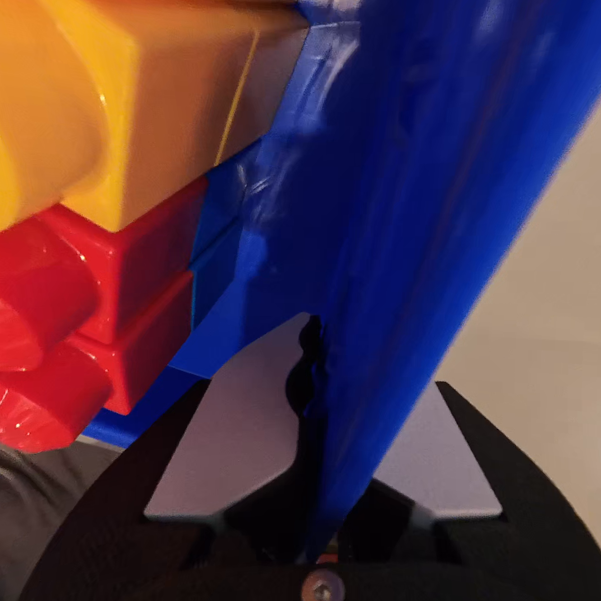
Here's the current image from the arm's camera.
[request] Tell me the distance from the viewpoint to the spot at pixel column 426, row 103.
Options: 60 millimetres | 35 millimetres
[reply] 60 millimetres
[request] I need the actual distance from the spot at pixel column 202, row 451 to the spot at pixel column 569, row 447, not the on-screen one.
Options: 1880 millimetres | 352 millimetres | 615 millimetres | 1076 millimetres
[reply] 352 millimetres
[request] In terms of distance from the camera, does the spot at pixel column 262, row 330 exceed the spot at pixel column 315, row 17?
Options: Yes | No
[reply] Yes
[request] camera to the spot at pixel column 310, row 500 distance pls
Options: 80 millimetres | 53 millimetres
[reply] 80 millimetres
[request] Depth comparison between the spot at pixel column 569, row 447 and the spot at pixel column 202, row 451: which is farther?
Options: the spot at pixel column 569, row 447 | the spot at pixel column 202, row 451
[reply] the spot at pixel column 569, row 447
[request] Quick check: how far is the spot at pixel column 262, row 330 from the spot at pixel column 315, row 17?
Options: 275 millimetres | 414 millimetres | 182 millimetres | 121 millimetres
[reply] 121 millimetres
